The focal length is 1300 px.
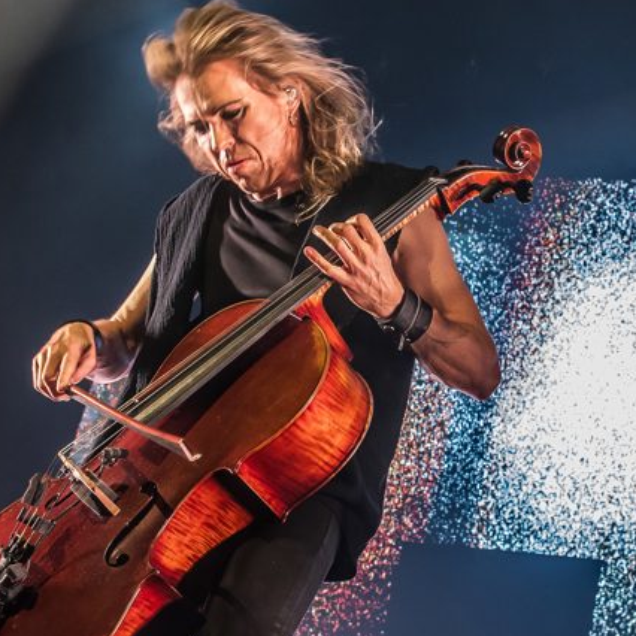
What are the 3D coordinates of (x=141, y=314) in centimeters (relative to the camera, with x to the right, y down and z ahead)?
(-46, -1, 342)

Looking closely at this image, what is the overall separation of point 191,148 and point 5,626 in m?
1.56

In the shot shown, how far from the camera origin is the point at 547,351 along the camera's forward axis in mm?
3933

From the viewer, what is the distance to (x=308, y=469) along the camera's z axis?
249 centimetres

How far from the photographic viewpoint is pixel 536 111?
413 centimetres

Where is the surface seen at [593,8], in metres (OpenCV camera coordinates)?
(0.88, -0.99, 4.10)

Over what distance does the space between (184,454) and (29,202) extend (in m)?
2.52

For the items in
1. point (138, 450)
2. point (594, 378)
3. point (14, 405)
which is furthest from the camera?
point (14, 405)

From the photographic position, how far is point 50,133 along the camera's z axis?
4737 mm

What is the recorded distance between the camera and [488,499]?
12.9ft

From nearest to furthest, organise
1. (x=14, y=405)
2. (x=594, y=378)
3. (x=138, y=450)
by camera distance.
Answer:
(x=138, y=450), (x=594, y=378), (x=14, y=405)

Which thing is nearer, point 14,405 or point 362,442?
point 362,442

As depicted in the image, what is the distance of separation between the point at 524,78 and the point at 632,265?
0.73 meters

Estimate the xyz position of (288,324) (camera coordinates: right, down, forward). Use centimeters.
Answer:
(-6, 1, 265)

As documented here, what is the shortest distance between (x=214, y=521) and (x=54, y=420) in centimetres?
214

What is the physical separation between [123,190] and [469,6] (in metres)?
1.39

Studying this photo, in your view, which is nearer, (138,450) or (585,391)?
(138,450)

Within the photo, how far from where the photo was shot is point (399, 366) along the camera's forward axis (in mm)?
3034

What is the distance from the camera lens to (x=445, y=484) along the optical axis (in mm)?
3995

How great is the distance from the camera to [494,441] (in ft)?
13.0

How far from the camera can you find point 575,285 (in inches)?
155

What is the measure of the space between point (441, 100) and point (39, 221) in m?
1.52
